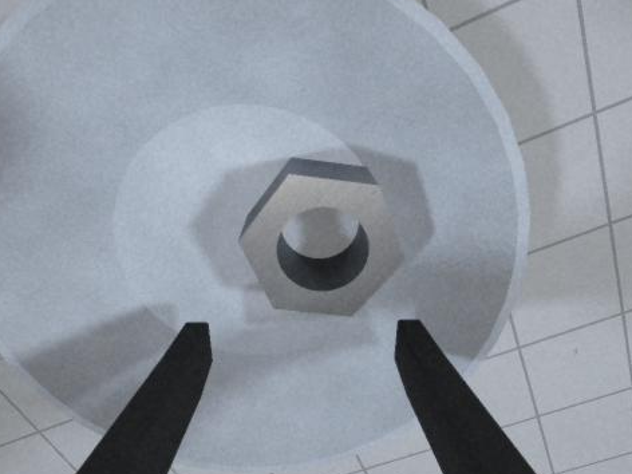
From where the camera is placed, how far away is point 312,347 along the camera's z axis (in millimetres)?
141

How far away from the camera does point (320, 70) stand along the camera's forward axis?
0.327 feet

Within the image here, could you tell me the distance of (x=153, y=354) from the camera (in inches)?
5.30

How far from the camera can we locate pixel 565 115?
117 millimetres

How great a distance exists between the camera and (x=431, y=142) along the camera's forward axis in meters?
0.104

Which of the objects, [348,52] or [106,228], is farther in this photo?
[106,228]

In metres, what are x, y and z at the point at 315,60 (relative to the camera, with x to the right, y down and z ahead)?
(0.000, -0.043, 0.098)

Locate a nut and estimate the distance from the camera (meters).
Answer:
(328, 275), 0.117 meters

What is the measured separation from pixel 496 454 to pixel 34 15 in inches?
5.00

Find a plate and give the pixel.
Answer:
(170, 170)

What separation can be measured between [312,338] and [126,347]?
0.206 feet

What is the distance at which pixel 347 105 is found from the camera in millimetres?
106

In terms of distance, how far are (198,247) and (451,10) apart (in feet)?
0.323

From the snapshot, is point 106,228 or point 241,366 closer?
point 106,228

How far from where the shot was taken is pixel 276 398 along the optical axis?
14.0cm

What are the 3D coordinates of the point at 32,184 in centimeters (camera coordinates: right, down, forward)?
(-7.6, -1.4, 10.5)

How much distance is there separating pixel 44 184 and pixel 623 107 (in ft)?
0.541

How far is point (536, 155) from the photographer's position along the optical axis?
0.122 meters

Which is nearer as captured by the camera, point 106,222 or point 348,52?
point 348,52
